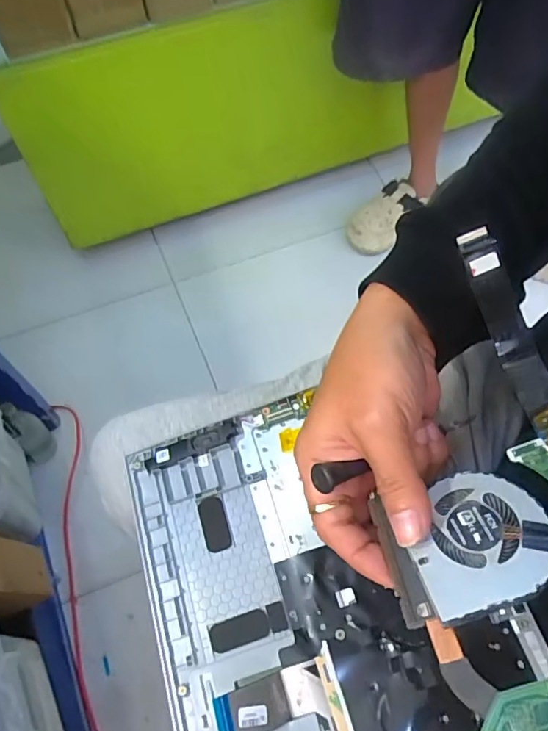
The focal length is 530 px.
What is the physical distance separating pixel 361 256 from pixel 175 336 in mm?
492

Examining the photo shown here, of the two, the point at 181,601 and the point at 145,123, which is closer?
the point at 181,601

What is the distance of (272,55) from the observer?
1063 mm

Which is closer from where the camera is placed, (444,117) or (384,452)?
(384,452)

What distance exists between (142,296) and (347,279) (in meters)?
0.490

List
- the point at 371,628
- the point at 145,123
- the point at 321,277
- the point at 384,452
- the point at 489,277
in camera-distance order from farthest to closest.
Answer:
1. the point at 321,277
2. the point at 145,123
3. the point at 371,628
4. the point at 489,277
5. the point at 384,452

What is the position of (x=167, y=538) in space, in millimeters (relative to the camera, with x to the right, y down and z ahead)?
(-77, 128, 378)

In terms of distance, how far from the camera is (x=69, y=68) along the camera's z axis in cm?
98.5

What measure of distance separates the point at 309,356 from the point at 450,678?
3.853 ft

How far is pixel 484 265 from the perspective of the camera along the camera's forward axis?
0.288 m

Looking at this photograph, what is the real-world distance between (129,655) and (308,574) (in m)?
0.698

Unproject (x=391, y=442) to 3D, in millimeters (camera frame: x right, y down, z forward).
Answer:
(57, 38, 250)

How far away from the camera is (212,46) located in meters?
1.027

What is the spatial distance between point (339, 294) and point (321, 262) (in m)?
0.092

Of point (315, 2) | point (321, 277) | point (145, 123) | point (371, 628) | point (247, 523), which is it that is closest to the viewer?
point (371, 628)

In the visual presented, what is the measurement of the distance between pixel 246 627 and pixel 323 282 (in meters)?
1.041

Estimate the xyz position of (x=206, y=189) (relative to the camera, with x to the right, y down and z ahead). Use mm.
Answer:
(-169, -443, 1399)

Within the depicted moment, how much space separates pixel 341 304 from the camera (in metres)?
1.333

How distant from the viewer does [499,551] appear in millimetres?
237

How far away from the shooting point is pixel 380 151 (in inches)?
54.02

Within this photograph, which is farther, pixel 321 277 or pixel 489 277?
pixel 321 277

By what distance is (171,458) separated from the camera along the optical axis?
402 mm

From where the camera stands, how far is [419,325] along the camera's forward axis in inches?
11.46
